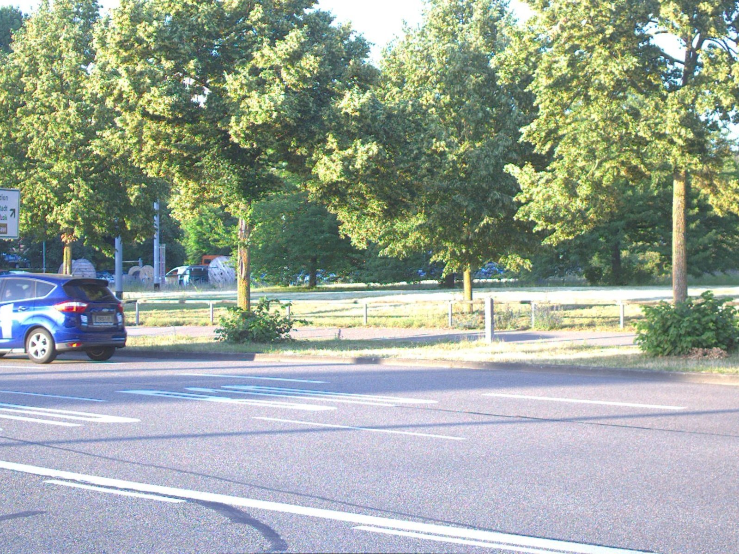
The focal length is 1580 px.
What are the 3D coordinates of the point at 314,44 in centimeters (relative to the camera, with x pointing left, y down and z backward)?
(108, -458, -3128)

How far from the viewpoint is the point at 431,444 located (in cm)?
1444

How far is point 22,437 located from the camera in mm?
14740

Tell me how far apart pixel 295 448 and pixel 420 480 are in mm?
2556

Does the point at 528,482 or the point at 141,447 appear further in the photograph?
the point at 141,447

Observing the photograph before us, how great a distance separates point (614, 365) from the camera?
24821mm

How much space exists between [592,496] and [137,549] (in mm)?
3754

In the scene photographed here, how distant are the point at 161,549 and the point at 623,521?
303cm

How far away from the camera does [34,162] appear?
145 ft

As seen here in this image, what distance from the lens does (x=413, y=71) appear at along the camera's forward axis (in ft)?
126

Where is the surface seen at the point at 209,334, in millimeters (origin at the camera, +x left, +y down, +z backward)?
(3797, 1351, -37618)

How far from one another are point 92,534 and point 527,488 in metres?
3.59

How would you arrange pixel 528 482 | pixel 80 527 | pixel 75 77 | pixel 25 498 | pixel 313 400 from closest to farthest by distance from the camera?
pixel 80 527 → pixel 25 498 → pixel 528 482 → pixel 313 400 → pixel 75 77

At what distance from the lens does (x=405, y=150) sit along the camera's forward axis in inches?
1306

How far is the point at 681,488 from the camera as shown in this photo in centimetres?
1154

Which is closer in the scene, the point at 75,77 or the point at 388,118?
the point at 388,118

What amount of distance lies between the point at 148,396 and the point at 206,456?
271 inches

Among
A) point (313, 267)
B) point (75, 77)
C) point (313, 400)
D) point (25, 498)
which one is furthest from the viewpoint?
point (313, 267)

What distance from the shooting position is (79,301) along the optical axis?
27.7m

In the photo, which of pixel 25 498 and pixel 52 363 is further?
pixel 52 363

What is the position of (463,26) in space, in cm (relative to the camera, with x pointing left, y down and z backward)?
(-229, -611, -3889)

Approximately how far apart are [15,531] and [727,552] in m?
4.12

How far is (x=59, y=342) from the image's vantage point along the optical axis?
2784cm
